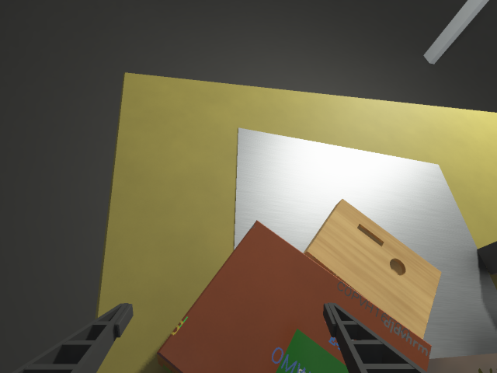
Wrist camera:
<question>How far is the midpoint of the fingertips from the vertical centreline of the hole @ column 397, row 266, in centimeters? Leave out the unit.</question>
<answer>18.9</answer>
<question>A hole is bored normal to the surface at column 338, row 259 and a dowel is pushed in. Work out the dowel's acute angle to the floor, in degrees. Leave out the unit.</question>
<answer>90</answer>
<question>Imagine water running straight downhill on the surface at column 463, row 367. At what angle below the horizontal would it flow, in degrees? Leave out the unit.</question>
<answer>90</answer>
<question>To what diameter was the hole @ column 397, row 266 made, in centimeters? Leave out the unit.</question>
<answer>1.7</answer>
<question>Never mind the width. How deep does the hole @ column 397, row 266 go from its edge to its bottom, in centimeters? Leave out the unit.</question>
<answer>0.5</answer>
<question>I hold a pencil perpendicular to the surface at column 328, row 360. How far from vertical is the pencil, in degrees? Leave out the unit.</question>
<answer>0</answer>
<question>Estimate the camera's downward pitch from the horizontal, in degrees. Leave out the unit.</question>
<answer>53</answer>
